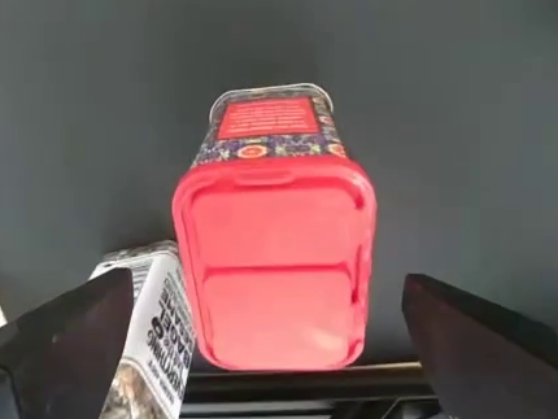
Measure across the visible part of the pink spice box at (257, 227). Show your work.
True span ≈ 4.7 cm
Edge pixels: (174, 227), (375, 227)
Span in the image = 375 - 174 = 201 px
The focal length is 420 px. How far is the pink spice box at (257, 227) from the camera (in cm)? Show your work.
Depth = focal length × true span / span in the image = 420 × 4.7 / 201 = 9.8 cm
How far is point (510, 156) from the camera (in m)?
0.164
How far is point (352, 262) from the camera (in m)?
0.101
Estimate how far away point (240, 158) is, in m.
0.099
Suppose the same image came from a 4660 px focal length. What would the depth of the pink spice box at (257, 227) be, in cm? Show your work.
Depth = focal length × true span / span in the image = 4660 × 4.7 / 201 = 109.0 cm
